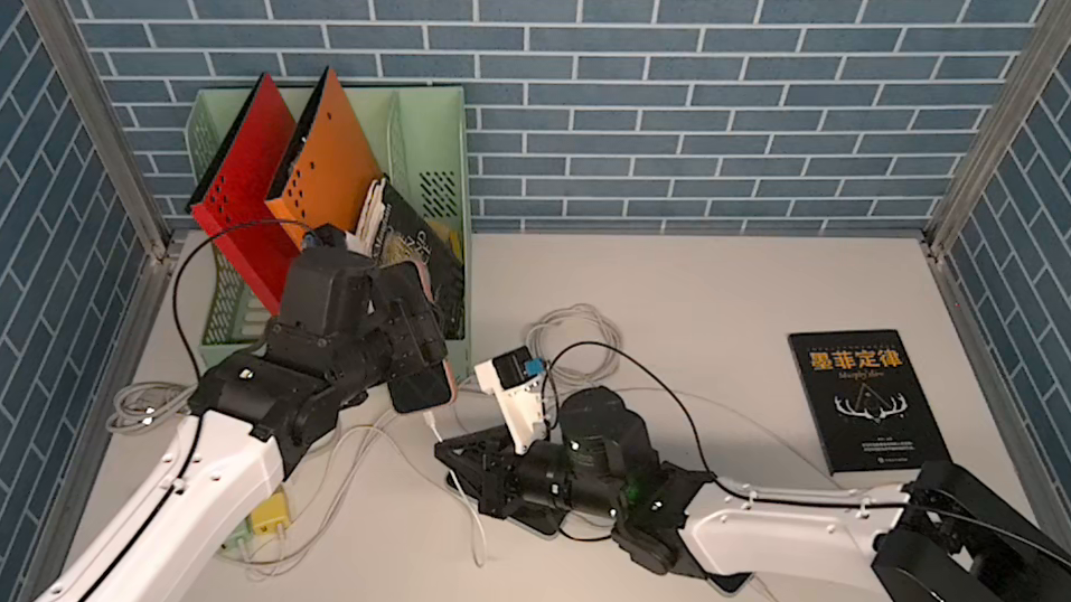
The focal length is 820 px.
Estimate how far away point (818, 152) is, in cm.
115.5
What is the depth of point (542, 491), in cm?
73.9
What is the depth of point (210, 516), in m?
0.495
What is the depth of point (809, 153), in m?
1.155
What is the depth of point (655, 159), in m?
1.164
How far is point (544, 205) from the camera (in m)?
1.239
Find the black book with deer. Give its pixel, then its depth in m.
(872, 372), 1.062 m
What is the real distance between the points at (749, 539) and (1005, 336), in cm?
74.2
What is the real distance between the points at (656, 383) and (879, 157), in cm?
58.9
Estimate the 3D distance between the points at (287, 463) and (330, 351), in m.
0.085
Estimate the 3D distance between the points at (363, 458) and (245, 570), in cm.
17.8
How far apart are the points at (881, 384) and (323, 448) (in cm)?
70.8
